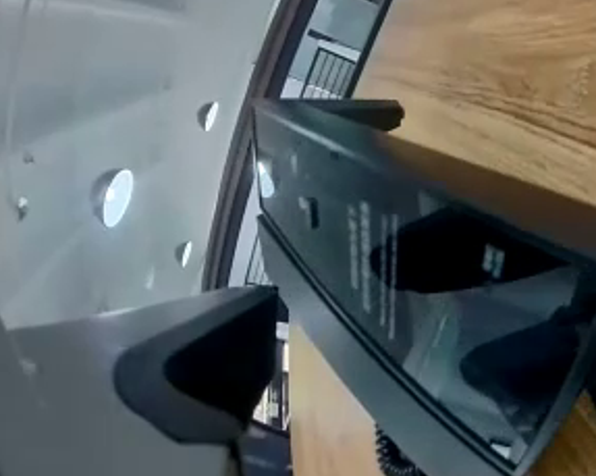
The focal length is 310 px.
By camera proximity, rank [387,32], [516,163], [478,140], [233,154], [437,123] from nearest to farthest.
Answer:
1. [516,163]
2. [478,140]
3. [437,123]
4. [387,32]
5. [233,154]

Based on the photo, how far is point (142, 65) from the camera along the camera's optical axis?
4.848 metres

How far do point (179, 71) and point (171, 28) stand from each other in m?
0.816

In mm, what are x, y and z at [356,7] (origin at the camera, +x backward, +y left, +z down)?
(-4622, -764, -4082)

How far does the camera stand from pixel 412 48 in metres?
0.310

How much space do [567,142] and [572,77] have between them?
1.28 inches

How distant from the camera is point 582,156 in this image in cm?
8.3

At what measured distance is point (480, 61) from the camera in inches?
6.37

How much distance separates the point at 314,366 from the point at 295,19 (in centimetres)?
68.6

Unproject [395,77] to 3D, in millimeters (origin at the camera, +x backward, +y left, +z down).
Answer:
(-350, -115, -201)

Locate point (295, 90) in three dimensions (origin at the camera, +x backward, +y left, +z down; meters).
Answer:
(-6.030, 0.183, -2.905)

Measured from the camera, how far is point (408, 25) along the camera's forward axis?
35.6 cm

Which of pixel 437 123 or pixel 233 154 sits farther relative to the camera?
pixel 233 154

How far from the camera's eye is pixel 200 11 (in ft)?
16.085

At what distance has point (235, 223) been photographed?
91.5cm

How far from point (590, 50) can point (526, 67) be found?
0.144 ft

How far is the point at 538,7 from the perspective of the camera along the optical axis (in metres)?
0.106

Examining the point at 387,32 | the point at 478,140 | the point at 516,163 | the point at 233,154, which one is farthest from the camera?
the point at 233,154

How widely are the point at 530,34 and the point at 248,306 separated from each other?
189 millimetres

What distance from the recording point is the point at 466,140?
169 mm

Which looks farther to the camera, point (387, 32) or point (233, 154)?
point (233, 154)

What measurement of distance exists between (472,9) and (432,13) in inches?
4.24
